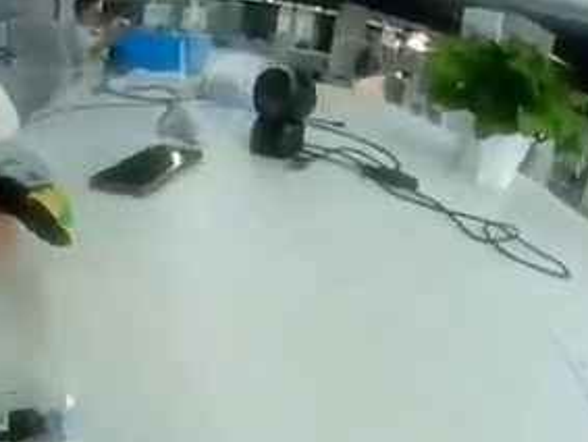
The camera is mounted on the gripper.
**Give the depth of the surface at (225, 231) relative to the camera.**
409 mm

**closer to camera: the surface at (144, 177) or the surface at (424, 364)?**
the surface at (424, 364)

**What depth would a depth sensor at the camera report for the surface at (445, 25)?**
5443 mm

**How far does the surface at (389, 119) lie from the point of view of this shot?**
1288 mm

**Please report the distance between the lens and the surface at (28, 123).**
722 mm

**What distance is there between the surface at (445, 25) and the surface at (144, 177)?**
6123 mm

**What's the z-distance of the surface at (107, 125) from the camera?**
726 mm

